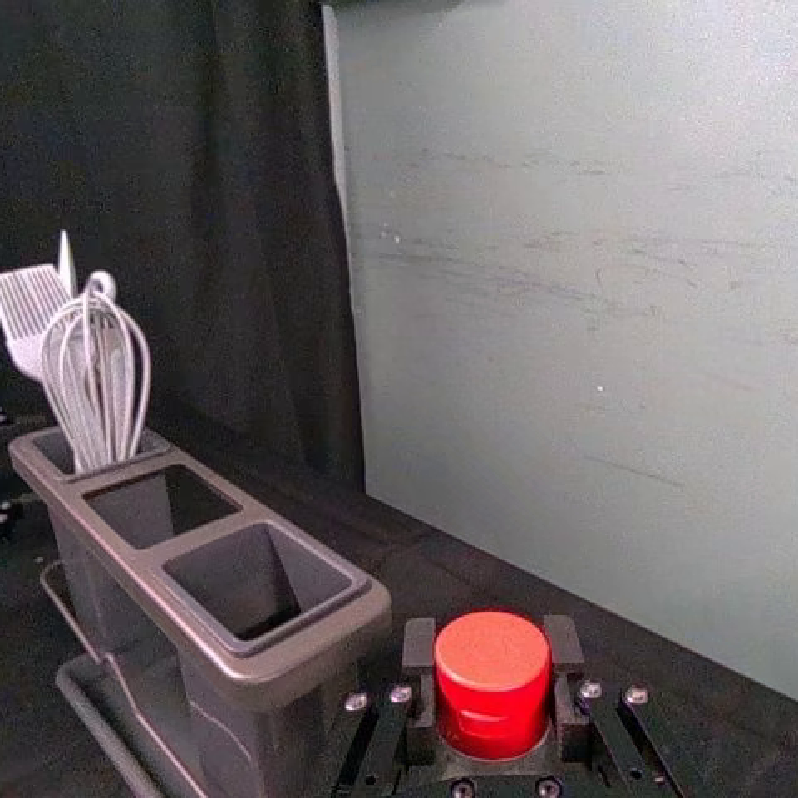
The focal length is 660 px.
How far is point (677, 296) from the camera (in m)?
0.66
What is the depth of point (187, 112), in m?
0.82
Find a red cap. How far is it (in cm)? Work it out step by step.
Pixel: (492, 667)
Edges: (492, 610), (492, 760)
Size in the image = 760 − 610 = 150 px
Physical size ≈ 2.8 cm
Depth = focal length × physical size / size in the image = 660 × 2.8 / 150 = 12.3 cm
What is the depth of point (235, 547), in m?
0.25
